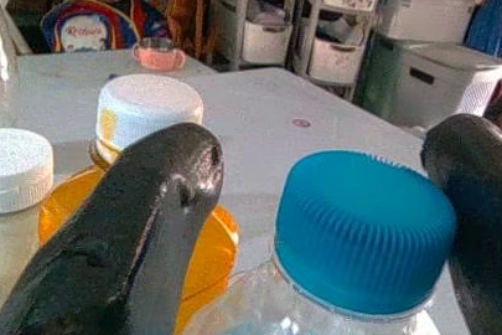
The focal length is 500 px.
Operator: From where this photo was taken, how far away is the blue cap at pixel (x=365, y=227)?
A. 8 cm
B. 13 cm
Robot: A
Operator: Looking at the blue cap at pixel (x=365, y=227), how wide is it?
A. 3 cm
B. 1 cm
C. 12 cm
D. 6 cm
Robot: A
